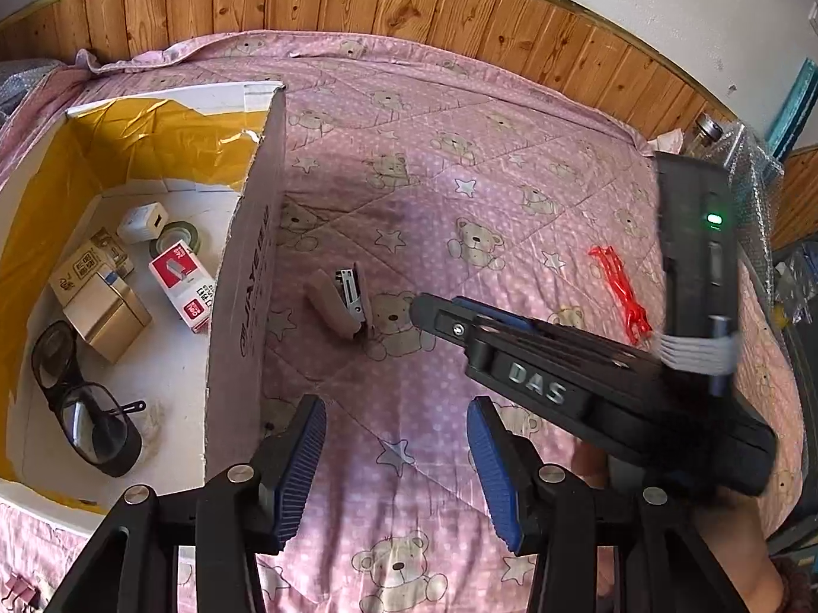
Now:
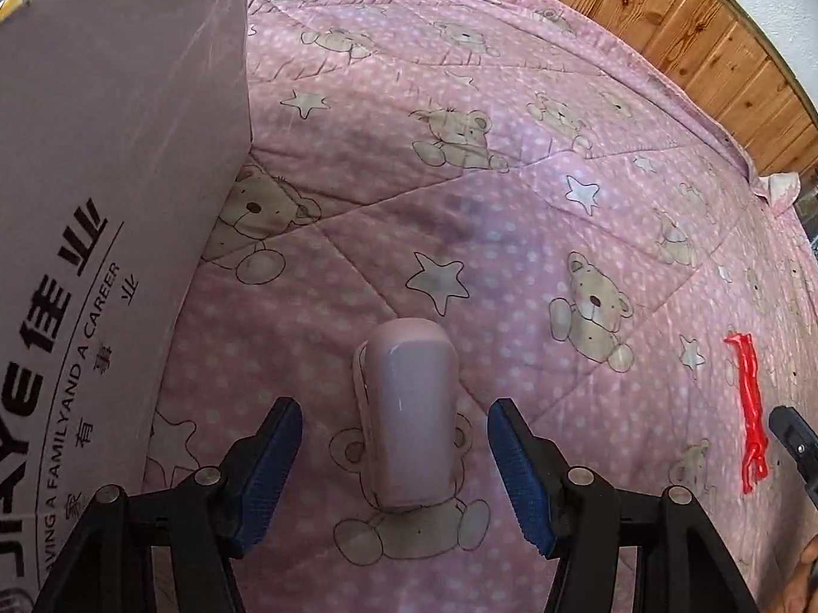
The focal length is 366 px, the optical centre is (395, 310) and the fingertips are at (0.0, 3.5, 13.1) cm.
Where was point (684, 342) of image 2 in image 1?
[546, 255]
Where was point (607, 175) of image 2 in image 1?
[485, 173]
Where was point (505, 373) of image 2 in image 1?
[429, 274]
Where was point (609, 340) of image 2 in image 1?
[487, 256]
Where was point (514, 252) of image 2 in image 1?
[425, 222]
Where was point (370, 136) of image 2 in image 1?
[344, 178]
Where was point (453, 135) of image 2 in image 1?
[387, 170]
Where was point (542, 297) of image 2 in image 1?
[443, 240]
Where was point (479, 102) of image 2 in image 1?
[399, 147]
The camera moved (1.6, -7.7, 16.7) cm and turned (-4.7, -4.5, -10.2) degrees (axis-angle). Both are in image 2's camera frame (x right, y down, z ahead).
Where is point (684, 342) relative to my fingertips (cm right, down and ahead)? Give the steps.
Match in image 1: (546, 255)
Lens distortion: too large to triangulate
Depth ≈ 18.0 cm
Right of the camera ≈ 18.6 cm
Down from the camera ≈ 2.1 cm
Offset = (right, down, depth) - fingertips = (18.6, 2.1, 18.0) - (0.0, 3.5, 13.1) = (18.6, -1.4, 4.9) cm
If I closed now, would that point be between the fingertips? no
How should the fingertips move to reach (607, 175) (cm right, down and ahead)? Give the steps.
Match in image 1: (485, 173)
Lens distortion: too large to triangulate
Depth ≈ 22.5 cm
Right of the camera ≈ 15.8 cm
Down from the camera ≈ -10.0 cm
Offset = (right, down, depth) - fingertips = (15.8, -10.0, 22.5) - (0.0, 3.5, 13.1) = (15.8, -13.5, 9.4) cm
If I closed now, would that point be between the fingertips? no
